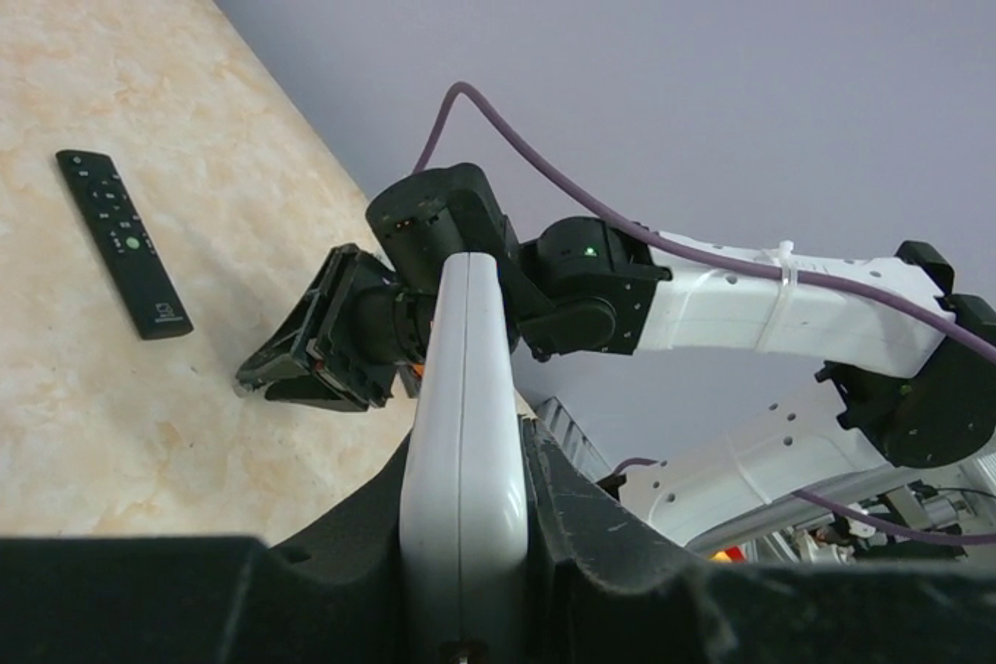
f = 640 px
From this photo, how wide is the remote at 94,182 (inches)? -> The true width of the remote at 94,182 is 1.5 in.
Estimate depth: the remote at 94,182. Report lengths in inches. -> The remote at 94,182 appears at a camera distance of 17.7 in.
